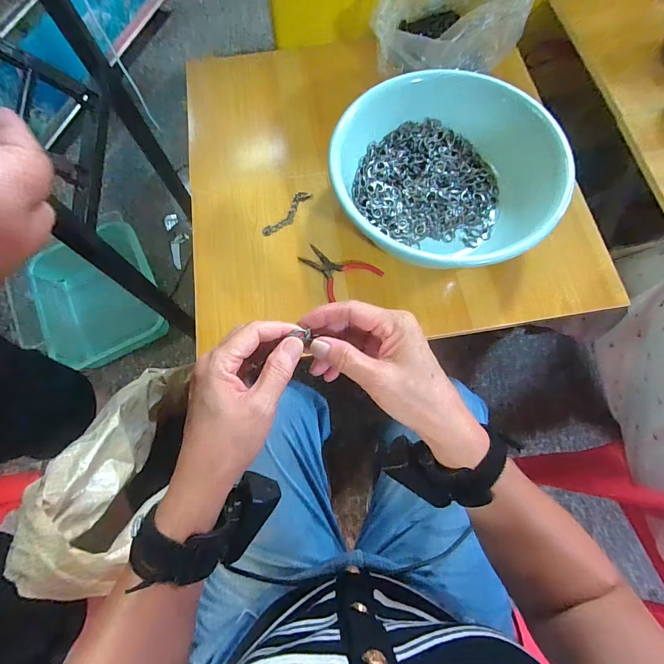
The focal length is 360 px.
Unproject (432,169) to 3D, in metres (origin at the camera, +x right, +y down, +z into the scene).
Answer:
(0.153, -0.247, 0.546)

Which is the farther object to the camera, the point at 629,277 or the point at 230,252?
the point at 629,277

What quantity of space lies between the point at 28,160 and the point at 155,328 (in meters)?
0.857

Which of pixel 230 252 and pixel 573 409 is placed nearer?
pixel 230 252

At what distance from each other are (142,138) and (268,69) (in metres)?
0.315

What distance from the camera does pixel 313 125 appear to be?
1.959ft

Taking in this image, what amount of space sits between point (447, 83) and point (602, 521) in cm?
99.4

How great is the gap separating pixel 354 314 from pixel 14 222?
193 millimetres

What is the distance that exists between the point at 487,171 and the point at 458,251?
0.143 meters

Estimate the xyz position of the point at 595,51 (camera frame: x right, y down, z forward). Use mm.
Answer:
(441, -469, 602)

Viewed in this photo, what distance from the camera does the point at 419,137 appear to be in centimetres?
54.8

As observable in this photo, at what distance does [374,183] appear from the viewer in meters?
0.540

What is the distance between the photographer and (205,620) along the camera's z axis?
1.384 feet

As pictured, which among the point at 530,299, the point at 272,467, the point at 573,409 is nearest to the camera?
the point at 272,467

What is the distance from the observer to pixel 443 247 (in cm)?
52.4

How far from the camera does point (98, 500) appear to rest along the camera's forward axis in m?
0.495

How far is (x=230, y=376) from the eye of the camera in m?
0.248

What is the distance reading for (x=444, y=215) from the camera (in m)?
0.531

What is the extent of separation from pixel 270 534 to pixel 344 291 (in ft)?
1.057

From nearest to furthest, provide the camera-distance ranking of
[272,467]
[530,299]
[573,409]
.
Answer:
[272,467]
[530,299]
[573,409]

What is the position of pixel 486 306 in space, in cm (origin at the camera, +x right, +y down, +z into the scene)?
(21.6, -3.6, 50.1)

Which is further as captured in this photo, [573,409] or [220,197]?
[573,409]

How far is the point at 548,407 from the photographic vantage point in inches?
37.13
